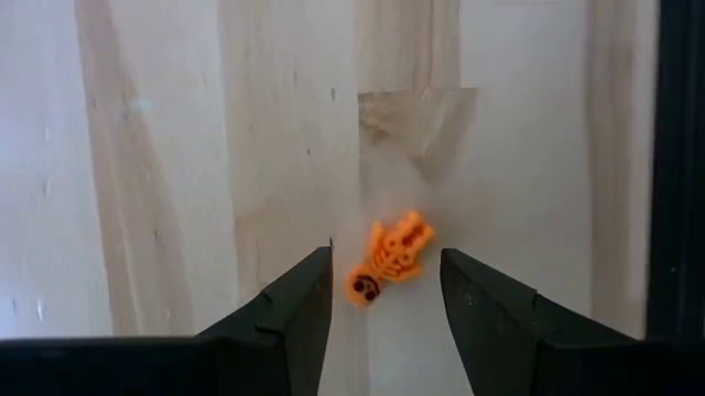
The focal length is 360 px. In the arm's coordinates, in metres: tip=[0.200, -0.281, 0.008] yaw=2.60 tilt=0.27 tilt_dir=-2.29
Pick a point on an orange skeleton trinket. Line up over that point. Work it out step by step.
Orange skeleton trinket: at (389, 257)
Spot straight below the gripper: (387, 261)
Gap right in the picture ≈ 0.000 m
Gap up in the picture ≈ 0.001 m
Picture right, in the arm's axes = (cos(yaw), sin(yaw)) = (cos(2.60), sin(2.60)) = (-0.857, 0.516)
Picture up, in the arm's axes = (-sin(yaw), cos(yaw)) = (-0.516, -0.857)
Move = gap right × picture right + gap up × picture up = 0.000 × (-0.857, 0.516) + 0.001 × (-0.516, -0.857) = (-0.001, -0.001) m
Goal = tip + move = (0.200, -0.281) + (-0.001, -0.001) = (0.199, -0.282) m
Distance to move = √((-0.001)² + (-0.001)²) = 0.001 m
Lined up to begin with (within 0.02 m)? 0.001 < 0.02, so yes
